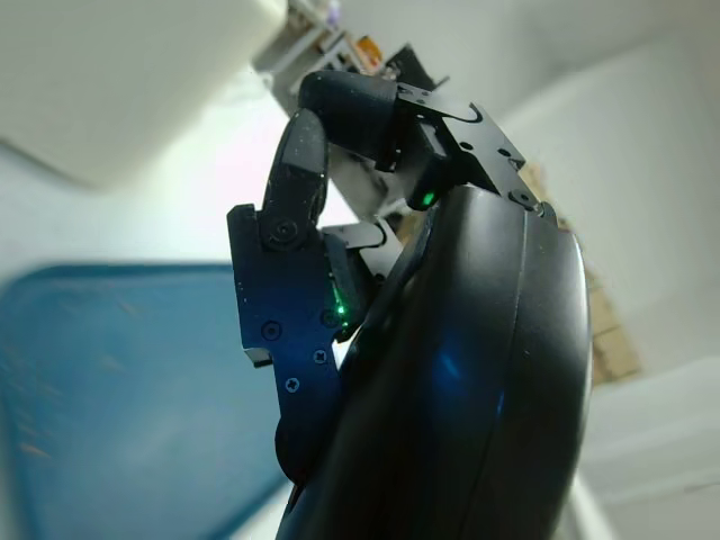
Who's farther from the camera here, the spot at pixel [242, 19] or the spot at pixel [179, 241]?
Answer: the spot at pixel [179, 241]
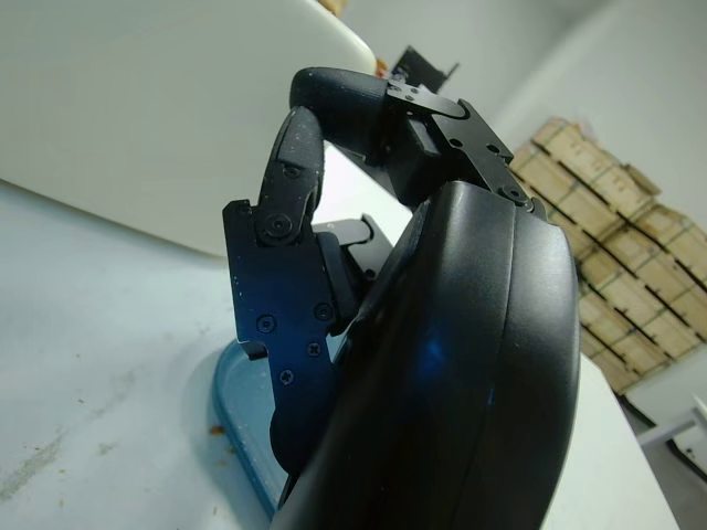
Who's farther from the camera here, the spot at pixel [636, 316] or the spot at pixel [408, 73]?
Answer: the spot at pixel [408, 73]
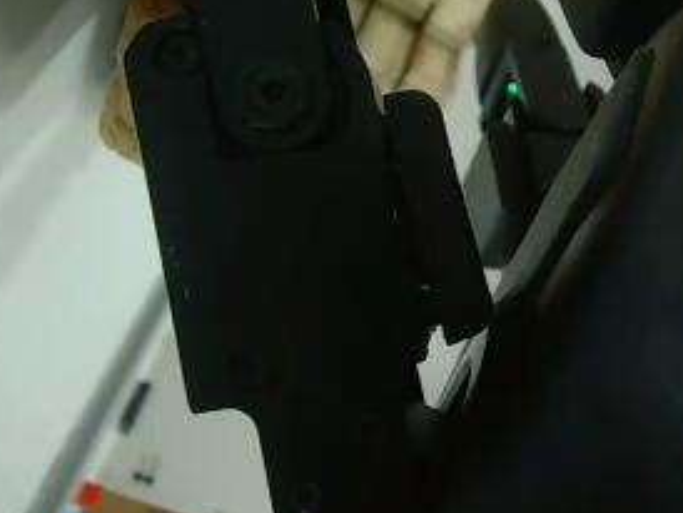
Who's farther from the camera here, the spot at pixel [300, 170] or the spot at pixel [382, 28]?
Answer: the spot at pixel [382, 28]
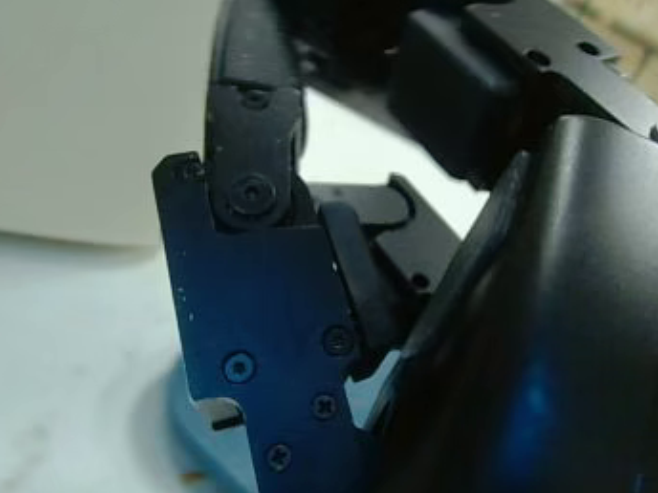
Who's farther from the camera here, the spot at pixel [247, 490] or the spot at pixel [588, 262]?
Answer: the spot at pixel [247, 490]
